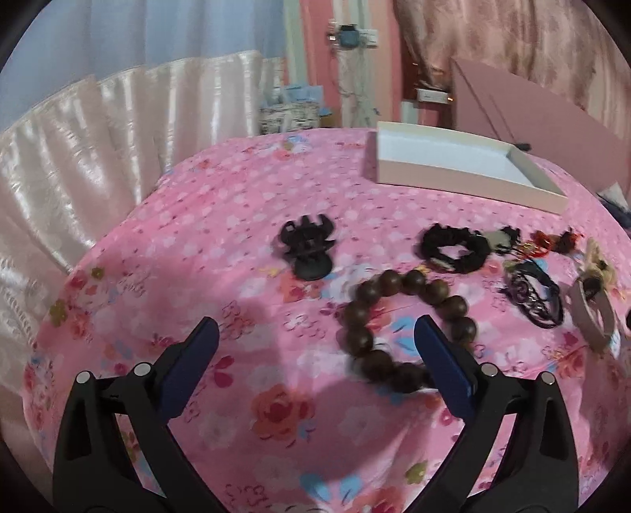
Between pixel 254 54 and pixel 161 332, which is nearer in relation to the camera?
pixel 161 332

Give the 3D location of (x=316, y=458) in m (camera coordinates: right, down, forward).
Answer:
(0.001, 0.107, 0.093)

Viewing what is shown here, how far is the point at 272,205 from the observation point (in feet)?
0.91

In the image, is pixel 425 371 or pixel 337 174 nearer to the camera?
pixel 425 371

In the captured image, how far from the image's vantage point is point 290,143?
415 millimetres

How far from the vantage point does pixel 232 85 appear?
49.9cm

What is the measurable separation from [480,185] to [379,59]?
37.42 inches

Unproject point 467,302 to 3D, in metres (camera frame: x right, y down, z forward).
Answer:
(0.109, 0.036, 0.147)

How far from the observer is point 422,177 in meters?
0.28

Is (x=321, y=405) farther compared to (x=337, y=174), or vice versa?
(x=337, y=174)

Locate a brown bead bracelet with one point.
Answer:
(406, 328)

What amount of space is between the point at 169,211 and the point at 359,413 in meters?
0.30

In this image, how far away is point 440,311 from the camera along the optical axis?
155mm

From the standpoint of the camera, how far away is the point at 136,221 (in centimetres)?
26.0

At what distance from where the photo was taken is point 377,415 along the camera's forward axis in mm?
109

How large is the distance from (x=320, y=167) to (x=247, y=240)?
180mm

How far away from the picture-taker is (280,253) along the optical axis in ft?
0.70

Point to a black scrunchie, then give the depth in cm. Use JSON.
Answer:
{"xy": [454, 249], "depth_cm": 20.0}

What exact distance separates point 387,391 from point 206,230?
0.22 meters
